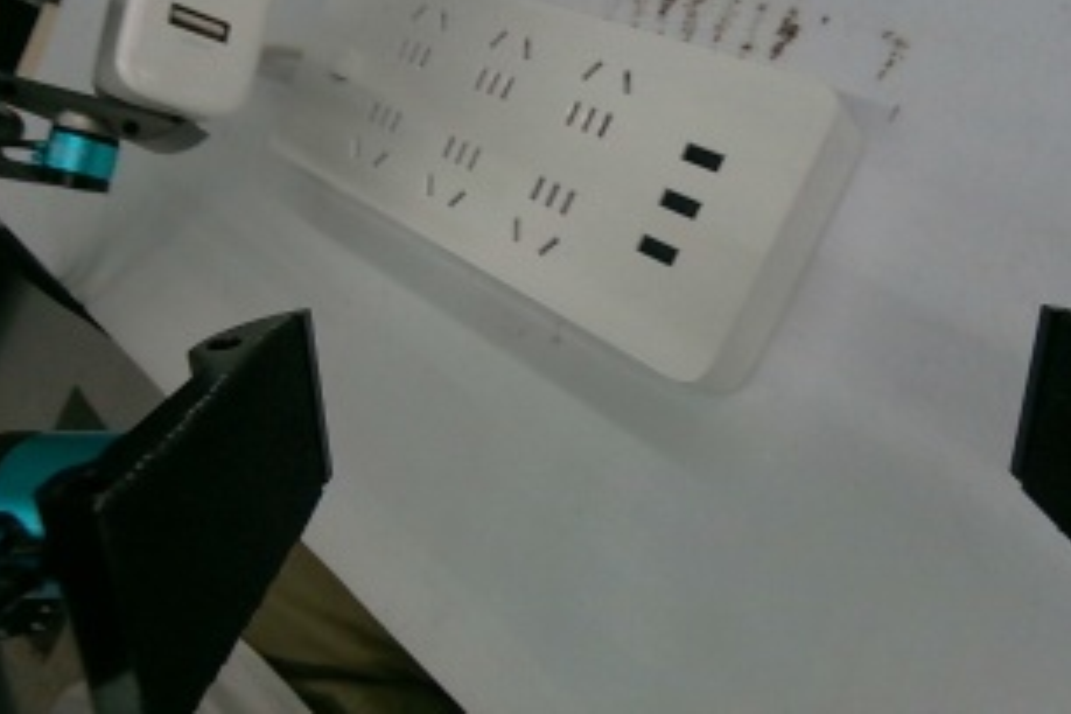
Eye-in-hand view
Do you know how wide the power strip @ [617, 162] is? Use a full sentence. The real-world width of the power strip @ [617, 162] is close to 85mm.
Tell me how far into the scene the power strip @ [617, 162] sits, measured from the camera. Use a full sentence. The power strip @ [617, 162] sits 220mm from the camera.
